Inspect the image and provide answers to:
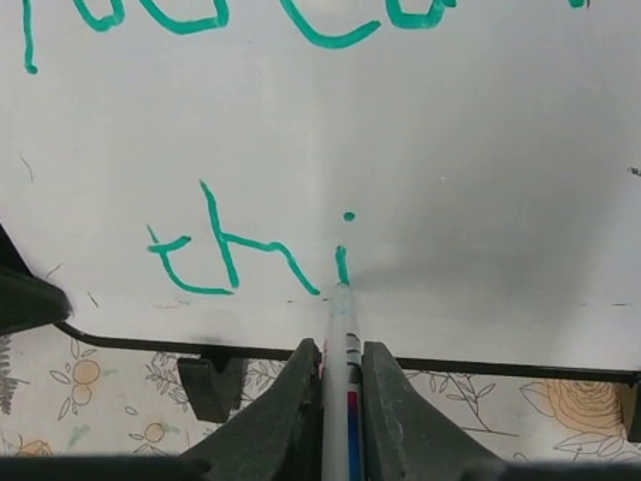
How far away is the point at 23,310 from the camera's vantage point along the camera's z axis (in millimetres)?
231

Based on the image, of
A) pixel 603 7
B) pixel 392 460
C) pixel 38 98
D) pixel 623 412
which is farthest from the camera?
pixel 623 412

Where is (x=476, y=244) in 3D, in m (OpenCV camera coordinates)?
(0.044, 0.001, 0.172)

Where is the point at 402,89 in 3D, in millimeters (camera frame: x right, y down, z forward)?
(20, -36, 148)

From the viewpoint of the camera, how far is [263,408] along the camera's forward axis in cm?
9.9

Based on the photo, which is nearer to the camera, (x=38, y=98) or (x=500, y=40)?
(x=500, y=40)

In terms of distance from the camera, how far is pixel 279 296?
20.5 cm

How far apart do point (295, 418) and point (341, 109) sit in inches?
3.42

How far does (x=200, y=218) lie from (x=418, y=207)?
2.66 inches

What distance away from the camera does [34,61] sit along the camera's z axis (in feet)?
0.549

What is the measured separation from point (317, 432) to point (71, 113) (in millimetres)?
117

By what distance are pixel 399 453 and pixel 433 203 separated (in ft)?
0.319

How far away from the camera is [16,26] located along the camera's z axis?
0.161 meters

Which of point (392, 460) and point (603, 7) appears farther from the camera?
point (603, 7)

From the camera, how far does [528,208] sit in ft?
0.527

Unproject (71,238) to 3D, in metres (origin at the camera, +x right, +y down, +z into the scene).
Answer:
(-0.084, 0.000, 0.211)

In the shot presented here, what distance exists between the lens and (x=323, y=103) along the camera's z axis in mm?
156

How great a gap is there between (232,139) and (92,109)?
4.0cm

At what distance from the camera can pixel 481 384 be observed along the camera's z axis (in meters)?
0.233

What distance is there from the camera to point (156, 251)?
8.06 inches

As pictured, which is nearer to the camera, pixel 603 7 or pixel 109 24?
pixel 603 7

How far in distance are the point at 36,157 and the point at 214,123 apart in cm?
6.2

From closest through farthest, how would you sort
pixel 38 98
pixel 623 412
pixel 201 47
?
pixel 201 47 < pixel 38 98 < pixel 623 412
